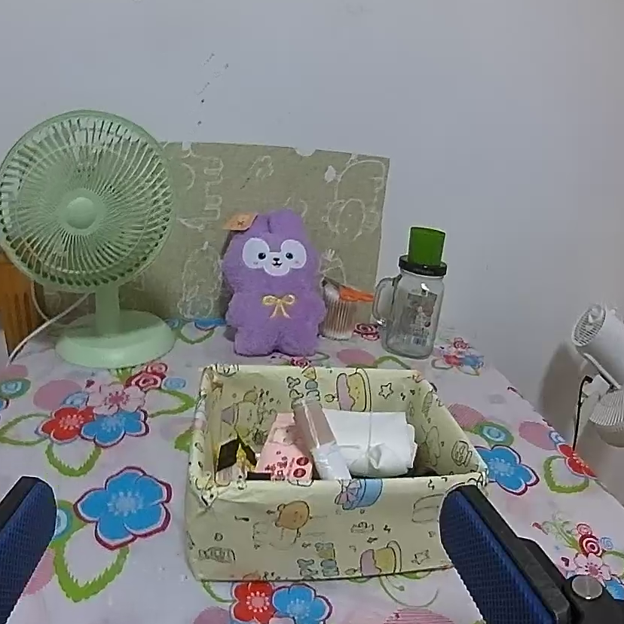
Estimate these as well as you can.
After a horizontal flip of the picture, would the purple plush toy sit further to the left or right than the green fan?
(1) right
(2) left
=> 2
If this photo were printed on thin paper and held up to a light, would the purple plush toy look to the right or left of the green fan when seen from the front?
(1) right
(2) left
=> 1
